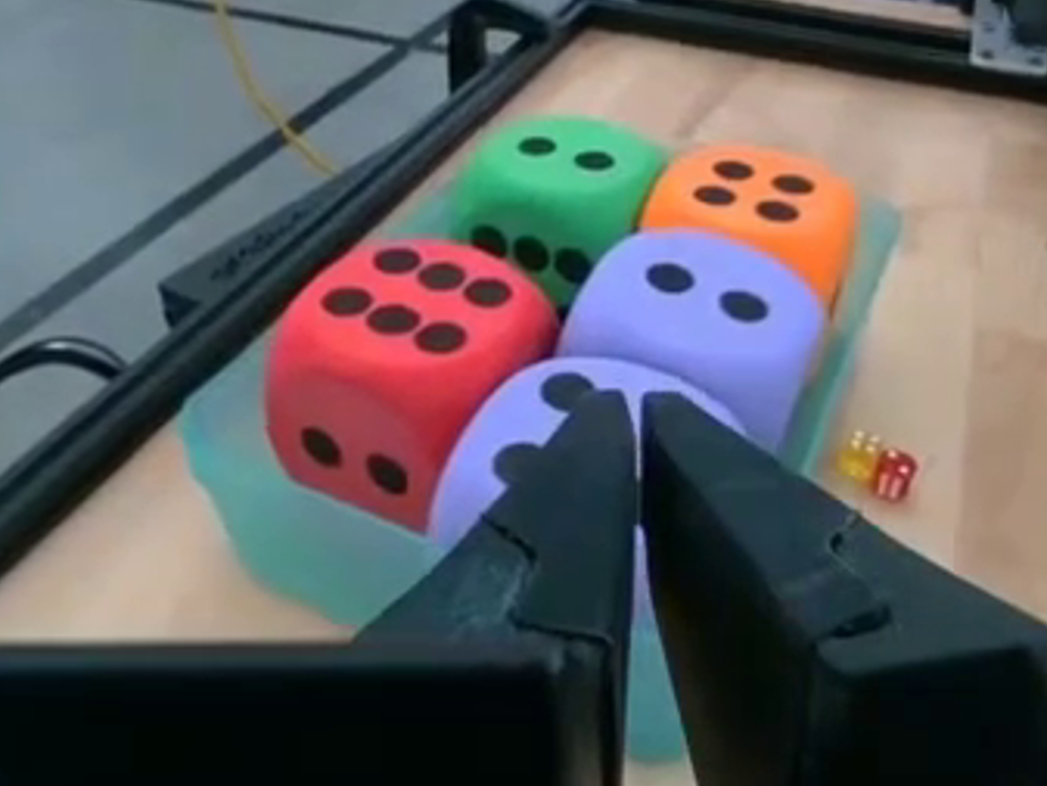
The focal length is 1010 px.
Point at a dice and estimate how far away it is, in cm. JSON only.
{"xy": [756, 194], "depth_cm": 39.6}
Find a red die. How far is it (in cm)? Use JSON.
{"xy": [424, 318], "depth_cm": 32.4}
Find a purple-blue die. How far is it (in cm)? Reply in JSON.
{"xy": [694, 306], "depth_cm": 33.1}
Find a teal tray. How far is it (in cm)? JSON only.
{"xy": [327, 554], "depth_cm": 32.3}
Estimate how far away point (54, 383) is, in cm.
145.0
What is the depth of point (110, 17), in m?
3.00
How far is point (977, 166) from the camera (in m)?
0.60
